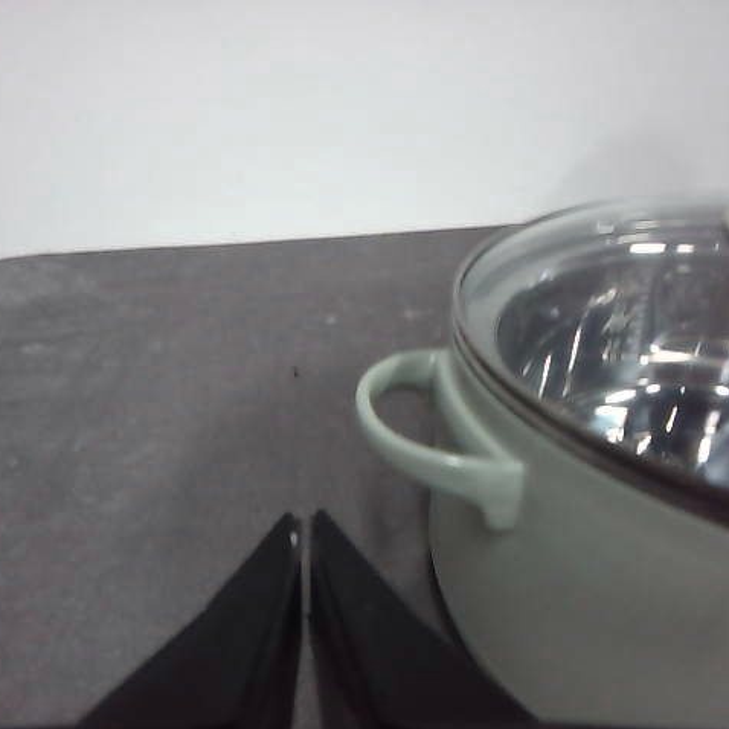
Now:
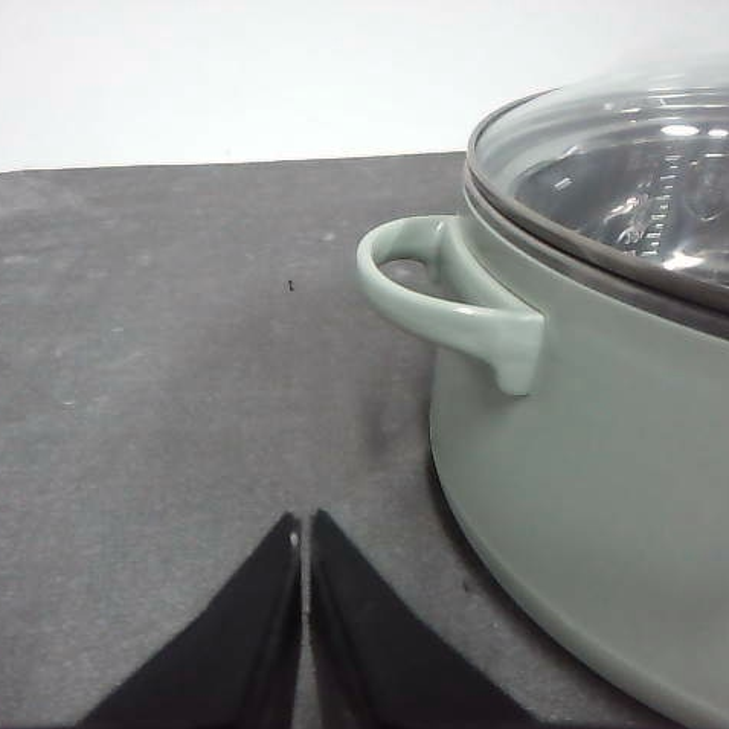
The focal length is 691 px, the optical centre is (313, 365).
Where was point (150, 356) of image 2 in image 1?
[163, 449]
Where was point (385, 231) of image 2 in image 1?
[382, 369]
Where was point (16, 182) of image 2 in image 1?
[32, 265]
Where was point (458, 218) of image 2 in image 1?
[447, 354]
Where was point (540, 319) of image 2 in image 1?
[520, 468]
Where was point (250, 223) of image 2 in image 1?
[256, 306]
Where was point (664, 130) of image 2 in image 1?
[633, 249]
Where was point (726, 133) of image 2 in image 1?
[692, 248]
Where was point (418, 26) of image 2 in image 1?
[411, 116]
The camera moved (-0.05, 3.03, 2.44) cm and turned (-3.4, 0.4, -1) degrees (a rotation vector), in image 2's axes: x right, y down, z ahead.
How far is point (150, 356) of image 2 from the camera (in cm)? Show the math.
In image 1: (163, 449)
Lens distortion: small
Without the rotation = (163, 449) rotated by (3.4, -0.4, 1) degrees = (158, 405)
Parallax in y = 405 − 356 = 49 px
Pixels from centre = 405 − 365 = 40 px
Depth = (focal length × move down − pixels from centre × move ahead) / parallax = (691 × 3.03 − 40 × 2.44) / 49 = (2093.73 − 97.6) / 49 = 1996.13 / 49 = 40.7 cm
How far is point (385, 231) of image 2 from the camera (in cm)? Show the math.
In image 1: (382, 369)
Lens distortion: small
Without the rotation = (382, 369) rotated by (3.4, -0.4, 1) degrees = (377, 329)
Parallax in y = 329 − 231 = 98 px
Pixels from centre = 329 − 365 = -36 px
Depth = (focal length × move down − pixels from centre × move ahead) / parallax = (691 × 3.03 − (-36) × 2.44) / 98 = (2093.73 − (-87.84)) / 98 = 2181.57 / 98 = 22.3 cm
